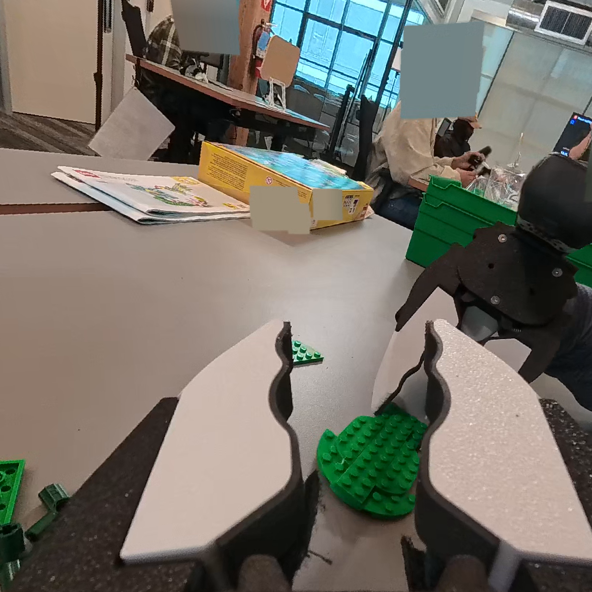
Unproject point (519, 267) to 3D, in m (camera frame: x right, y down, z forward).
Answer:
(0.144, -0.018, 0.238)

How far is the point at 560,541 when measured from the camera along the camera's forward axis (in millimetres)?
52

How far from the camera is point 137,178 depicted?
571 millimetres

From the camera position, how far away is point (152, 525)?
0.065 meters

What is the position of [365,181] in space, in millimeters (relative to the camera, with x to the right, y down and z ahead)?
(415, -624, 2299)

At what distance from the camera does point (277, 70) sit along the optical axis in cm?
274.4

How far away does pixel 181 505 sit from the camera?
0.068 metres

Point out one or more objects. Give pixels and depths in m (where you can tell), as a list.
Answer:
- green crate (460, 221): 0.576 m
- booklet (154, 196)
- yellow box (286, 188)

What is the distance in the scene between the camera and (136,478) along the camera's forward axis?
0.074m

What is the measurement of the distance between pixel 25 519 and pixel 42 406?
6.1cm

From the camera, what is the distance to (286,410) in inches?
4.08

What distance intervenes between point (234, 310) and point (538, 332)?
0.227 metres

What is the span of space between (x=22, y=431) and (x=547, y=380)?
16.82 inches

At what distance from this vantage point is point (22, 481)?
166 millimetres

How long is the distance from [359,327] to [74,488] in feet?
0.846
